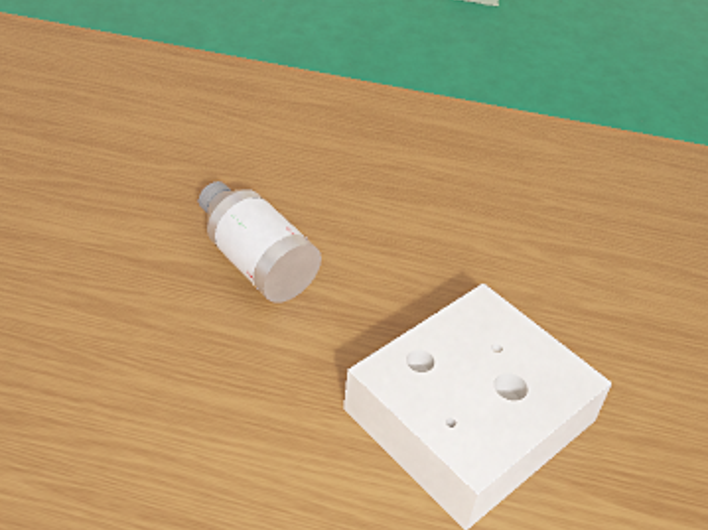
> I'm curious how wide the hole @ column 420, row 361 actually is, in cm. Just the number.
2.1
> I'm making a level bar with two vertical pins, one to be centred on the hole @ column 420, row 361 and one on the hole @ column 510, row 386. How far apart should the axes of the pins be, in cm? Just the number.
6.6
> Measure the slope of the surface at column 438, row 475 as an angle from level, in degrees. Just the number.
90
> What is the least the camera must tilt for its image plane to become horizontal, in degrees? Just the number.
46
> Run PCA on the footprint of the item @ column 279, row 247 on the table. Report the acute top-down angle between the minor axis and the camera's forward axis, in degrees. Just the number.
51
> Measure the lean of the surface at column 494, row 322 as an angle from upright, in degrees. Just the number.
90
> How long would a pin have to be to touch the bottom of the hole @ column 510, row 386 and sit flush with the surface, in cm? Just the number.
2.0
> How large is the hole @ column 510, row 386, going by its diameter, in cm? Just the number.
2.4
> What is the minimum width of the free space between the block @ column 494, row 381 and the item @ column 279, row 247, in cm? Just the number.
11.1
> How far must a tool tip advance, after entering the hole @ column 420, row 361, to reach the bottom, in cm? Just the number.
1.6
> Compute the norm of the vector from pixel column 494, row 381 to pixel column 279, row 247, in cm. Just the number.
19.9
